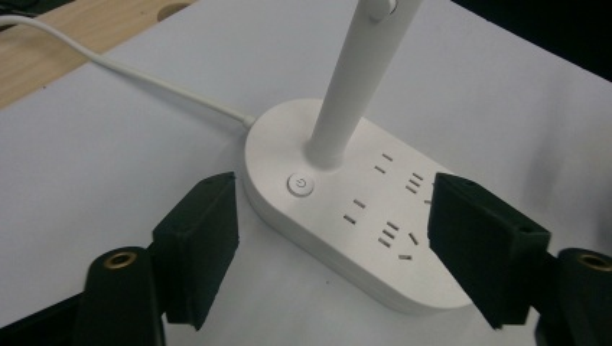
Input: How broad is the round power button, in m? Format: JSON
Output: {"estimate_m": 0.016}
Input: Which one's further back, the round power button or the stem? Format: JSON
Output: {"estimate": "round power button"}
